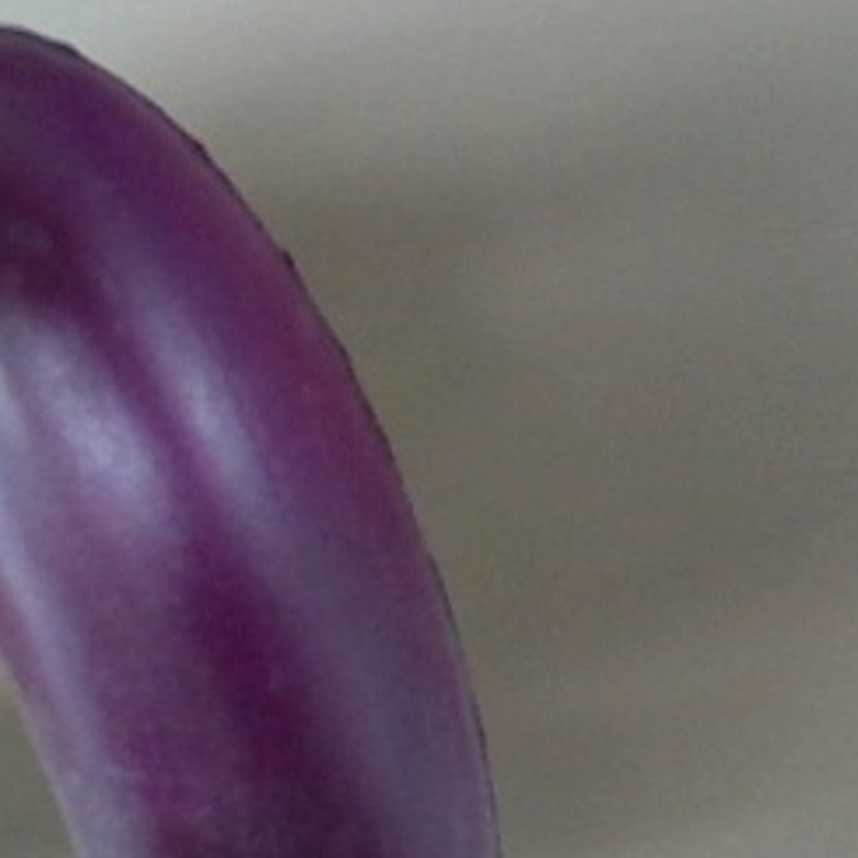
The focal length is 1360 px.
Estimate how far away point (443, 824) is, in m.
0.121
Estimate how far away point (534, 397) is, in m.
0.208
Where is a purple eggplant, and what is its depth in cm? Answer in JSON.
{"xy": [148, 450], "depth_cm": 10.1}
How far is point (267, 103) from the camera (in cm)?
19.0
